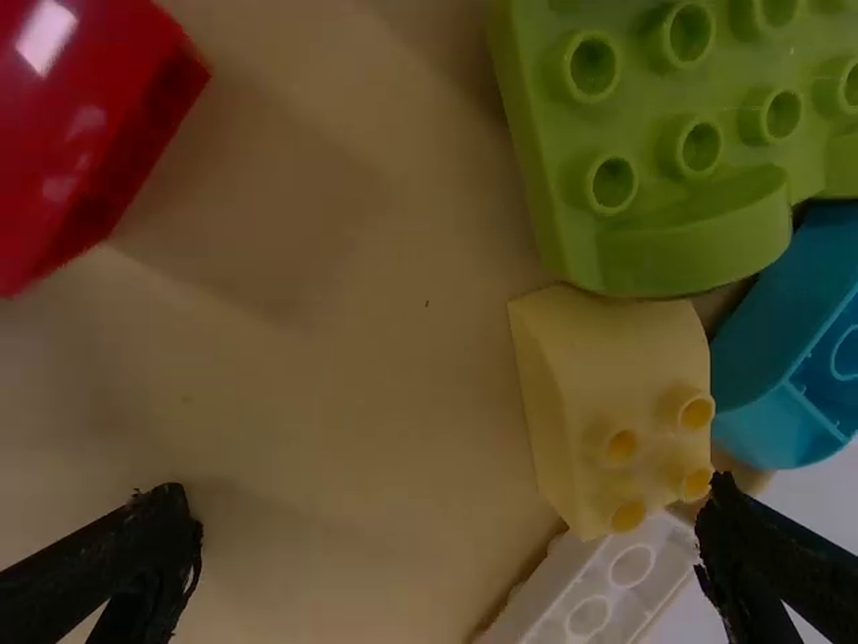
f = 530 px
### I need the pale yellow block near (611, 372) at the red block near (102, 77). Do I move it left or right in the picture?
left

### Take the pale yellow block near (611, 372) as the reference point: in the frame, is the red block near (102, 77) up or down from it?
up

### Thinking about the red block near (102, 77), would the pale yellow block near (611, 372) need to go farther away from the camera or closer to the camera to end up in the same spot?
closer

